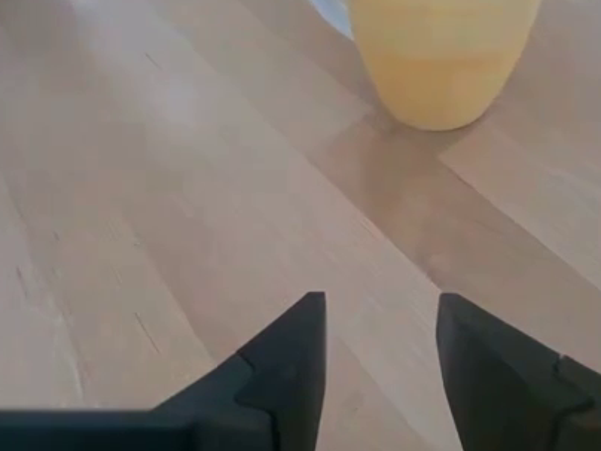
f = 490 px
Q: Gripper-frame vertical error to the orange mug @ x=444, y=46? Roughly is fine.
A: Up by 63mm.
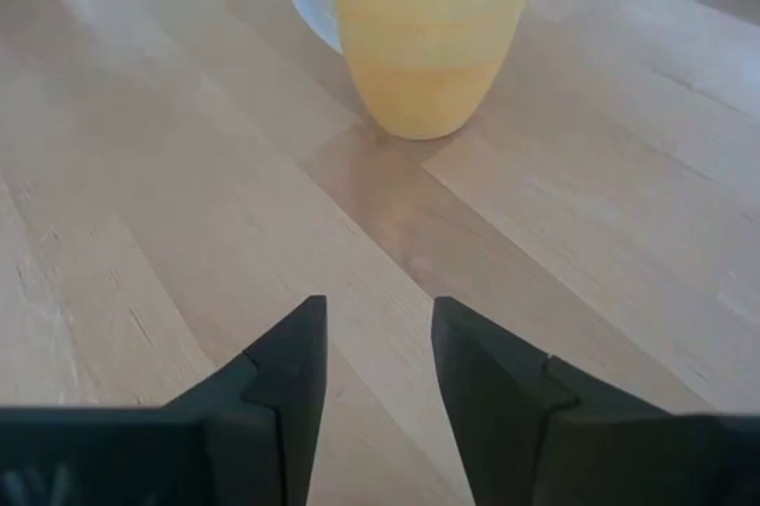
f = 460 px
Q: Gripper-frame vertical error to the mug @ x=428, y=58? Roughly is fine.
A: Up by 65mm.
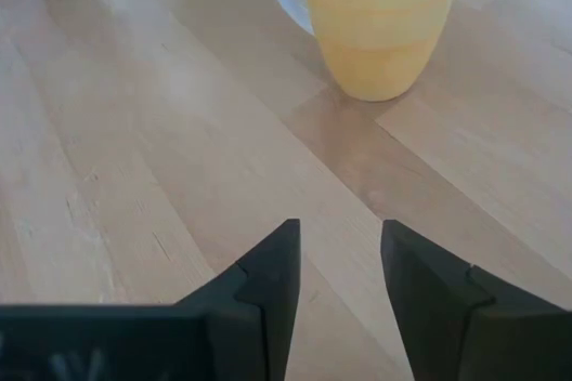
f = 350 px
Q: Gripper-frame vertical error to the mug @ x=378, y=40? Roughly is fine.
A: Up by 63mm.
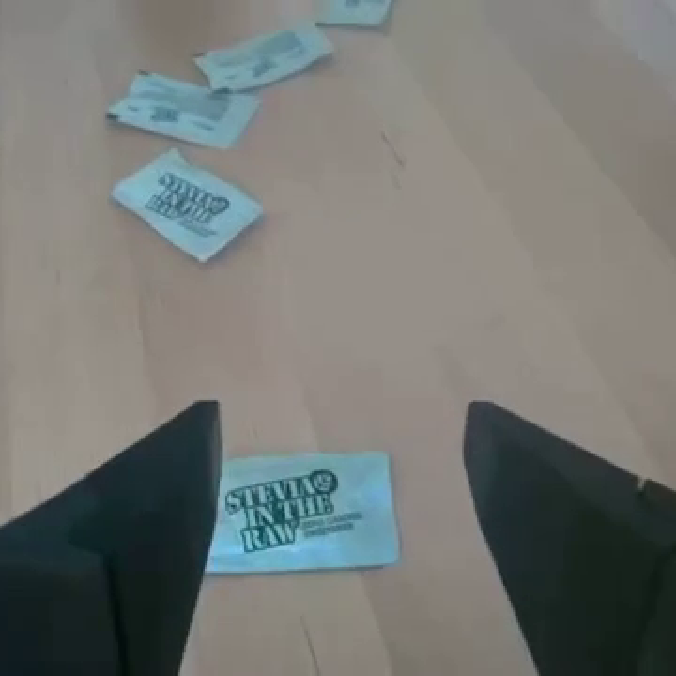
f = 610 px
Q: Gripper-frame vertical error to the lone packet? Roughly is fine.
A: Down by 52mm.
